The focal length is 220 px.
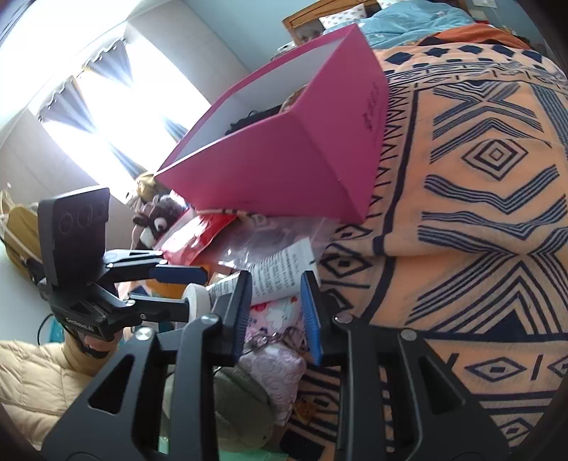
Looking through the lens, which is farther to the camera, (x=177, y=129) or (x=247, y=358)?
(x=177, y=129)

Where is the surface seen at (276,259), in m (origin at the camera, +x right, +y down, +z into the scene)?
(0.001, 0.024, 0.147)

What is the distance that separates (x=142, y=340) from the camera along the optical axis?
0.060m

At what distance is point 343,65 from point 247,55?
2875 millimetres

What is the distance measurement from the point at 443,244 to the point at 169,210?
416 millimetres

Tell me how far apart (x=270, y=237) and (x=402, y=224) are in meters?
0.113

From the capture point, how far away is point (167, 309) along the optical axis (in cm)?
13.5

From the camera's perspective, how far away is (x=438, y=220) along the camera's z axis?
0.113 metres

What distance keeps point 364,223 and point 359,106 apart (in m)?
0.097

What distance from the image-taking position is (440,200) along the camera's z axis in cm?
12.4

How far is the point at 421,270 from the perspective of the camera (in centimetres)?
11.4

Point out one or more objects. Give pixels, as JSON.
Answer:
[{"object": "patterned blanket", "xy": [479, 212]}]

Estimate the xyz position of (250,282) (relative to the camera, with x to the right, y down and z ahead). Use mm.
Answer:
(-13, 31, 112)

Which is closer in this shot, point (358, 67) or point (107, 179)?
point (358, 67)

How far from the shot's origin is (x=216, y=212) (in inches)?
11.32

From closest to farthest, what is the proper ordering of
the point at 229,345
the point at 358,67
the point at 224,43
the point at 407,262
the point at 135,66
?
1. the point at 229,345
2. the point at 407,262
3. the point at 358,67
4. the point at 135,66
5. the point at 224,43

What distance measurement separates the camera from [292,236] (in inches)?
7.17

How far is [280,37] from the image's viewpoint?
1762 mm
